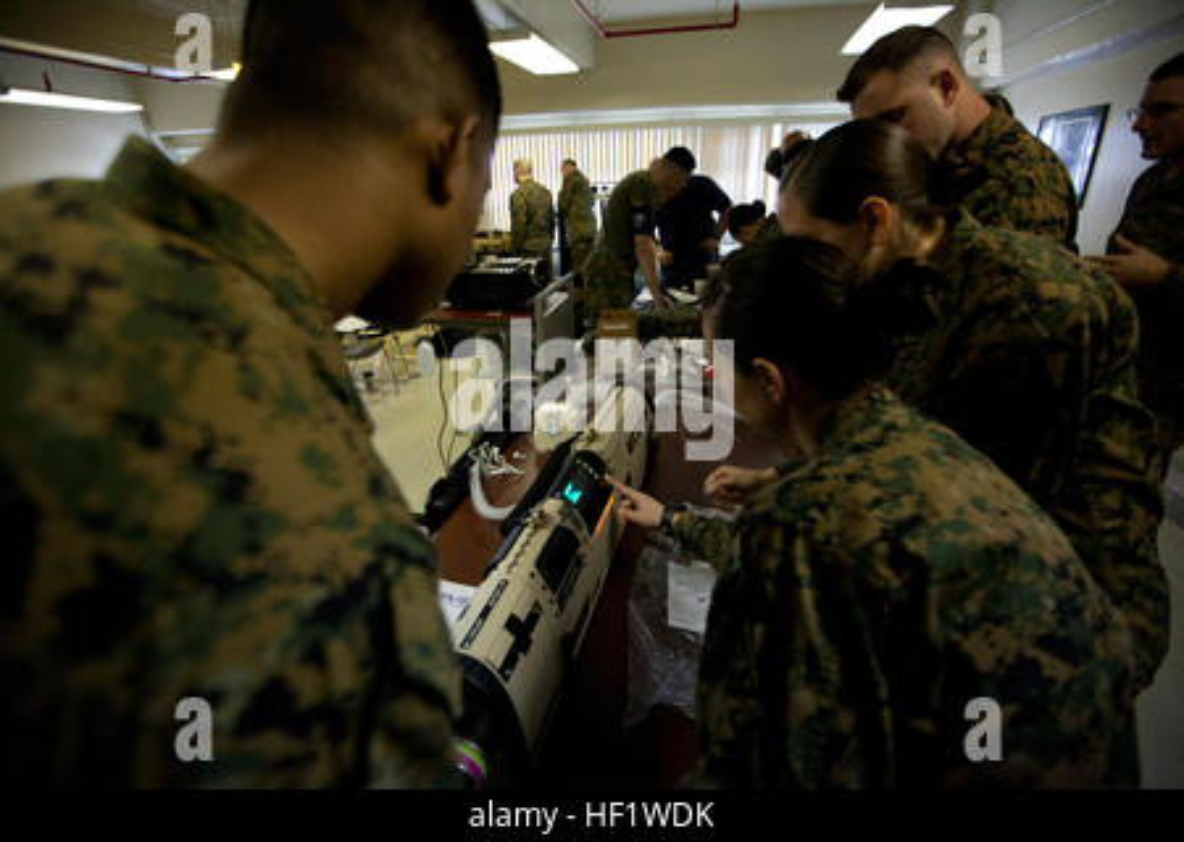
> Between the person in black shirt @ (690, 224) and the uniform collar @ (214, 227), what's the distance? No need to be exact.
3.24m
> Say the depth of the uniform collar @ (214, 227). No need to be exact.
0.44m
> nearer the camera? the woman with hair bun @ (1003, 353) or the man with short dark hair @ (964, 132)
the woman with hair bun
